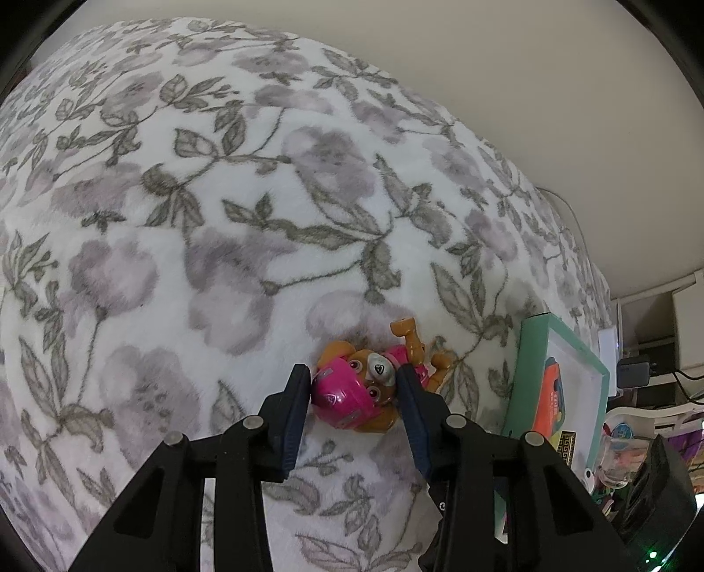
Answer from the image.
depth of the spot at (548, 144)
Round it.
0.25 meters
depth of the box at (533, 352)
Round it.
0.19 meters
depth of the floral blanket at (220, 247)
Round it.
0.13 meters
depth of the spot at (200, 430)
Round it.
0.11 meters
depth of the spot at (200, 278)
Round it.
0.13 meters
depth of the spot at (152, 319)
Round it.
0.11 meters
